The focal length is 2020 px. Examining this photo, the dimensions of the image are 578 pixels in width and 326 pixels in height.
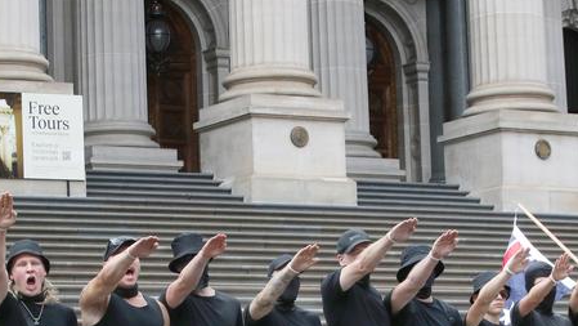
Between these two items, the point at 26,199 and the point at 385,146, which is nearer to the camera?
the point at 26,199

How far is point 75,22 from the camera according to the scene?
98.5ft

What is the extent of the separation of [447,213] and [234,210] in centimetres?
331

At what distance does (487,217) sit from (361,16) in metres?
6.97

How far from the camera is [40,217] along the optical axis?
21816mm

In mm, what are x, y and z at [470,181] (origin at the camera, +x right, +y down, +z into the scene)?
(2527, 251, 28103)

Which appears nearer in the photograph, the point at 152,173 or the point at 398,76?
the point at 152,173

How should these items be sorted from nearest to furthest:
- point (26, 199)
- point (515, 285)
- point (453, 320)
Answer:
point (453, 320)
point (515, 285)
point (26, 199)

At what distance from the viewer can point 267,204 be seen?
24448 millimetres

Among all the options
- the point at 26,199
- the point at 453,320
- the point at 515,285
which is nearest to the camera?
the point at 453,320

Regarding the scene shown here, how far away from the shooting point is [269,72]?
25.6 m

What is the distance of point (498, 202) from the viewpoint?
27.4 m

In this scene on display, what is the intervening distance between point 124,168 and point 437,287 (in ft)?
23.4

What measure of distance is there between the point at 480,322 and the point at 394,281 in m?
9.42

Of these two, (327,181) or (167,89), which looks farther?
(167,89)

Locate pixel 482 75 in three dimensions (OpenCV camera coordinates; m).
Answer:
(2.72, -1.23, 28.42)

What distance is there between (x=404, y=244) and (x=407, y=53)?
1260cm

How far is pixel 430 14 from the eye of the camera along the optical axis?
119 feet

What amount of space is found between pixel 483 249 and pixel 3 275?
1439cm

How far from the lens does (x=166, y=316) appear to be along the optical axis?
11029mm

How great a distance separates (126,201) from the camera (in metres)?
23.1

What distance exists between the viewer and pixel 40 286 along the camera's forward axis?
35.1ft

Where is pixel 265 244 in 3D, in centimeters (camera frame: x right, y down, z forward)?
(-26, 90, 2247)
